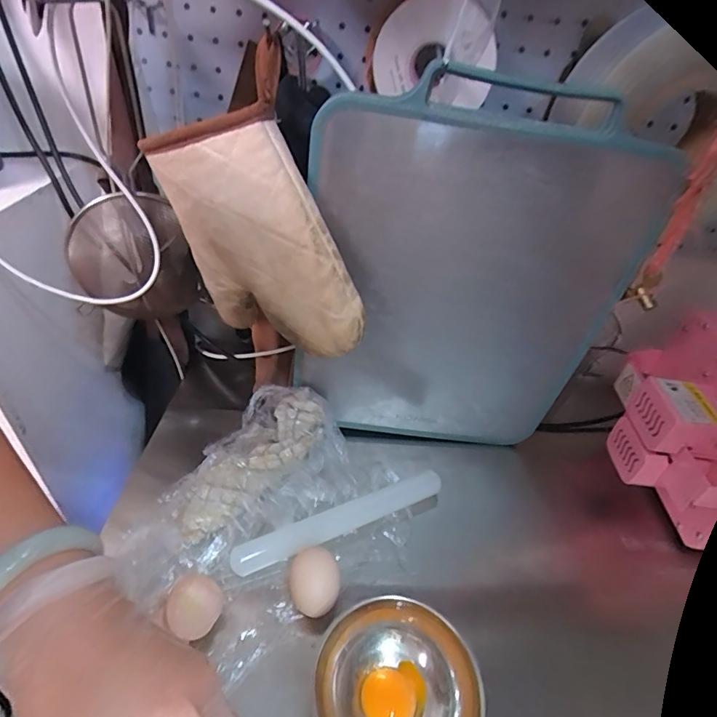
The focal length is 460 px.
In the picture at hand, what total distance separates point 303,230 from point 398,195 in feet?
0.27

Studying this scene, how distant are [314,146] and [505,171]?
14.3 centimetres

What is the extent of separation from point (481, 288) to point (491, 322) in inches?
1.61

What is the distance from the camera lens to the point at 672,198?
0.34 meters

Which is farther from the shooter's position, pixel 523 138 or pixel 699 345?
pixel 699 345

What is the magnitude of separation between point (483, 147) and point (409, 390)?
0.859ft

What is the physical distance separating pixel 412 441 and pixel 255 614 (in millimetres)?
260

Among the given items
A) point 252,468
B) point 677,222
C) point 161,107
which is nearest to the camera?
point 677,222

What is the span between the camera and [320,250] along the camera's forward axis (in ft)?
1.13

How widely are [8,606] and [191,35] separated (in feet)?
1.66

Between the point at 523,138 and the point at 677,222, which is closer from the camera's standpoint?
the point at 523,138

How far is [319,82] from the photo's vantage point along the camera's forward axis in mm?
477

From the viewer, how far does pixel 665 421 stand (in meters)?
0.43

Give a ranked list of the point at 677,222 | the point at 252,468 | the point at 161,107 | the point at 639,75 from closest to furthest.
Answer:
the point at 639,75 → the point at 677,222 → the point at 252,468 → the point at 161,107

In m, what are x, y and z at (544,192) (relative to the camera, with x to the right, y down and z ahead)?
(0.143, -0.128, 0.352)

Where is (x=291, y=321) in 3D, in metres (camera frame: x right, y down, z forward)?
(-0.055, -0.030, 0.380)

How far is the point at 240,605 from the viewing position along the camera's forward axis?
1.280 feet

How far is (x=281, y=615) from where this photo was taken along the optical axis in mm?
387

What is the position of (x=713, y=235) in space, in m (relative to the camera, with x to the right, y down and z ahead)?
(0.408, -0.141, 0.528)

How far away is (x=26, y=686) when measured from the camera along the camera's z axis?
0.19 metres

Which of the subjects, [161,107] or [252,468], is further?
[161,107]

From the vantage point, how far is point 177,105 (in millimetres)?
494

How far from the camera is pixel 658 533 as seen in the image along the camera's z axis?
1.683 feet
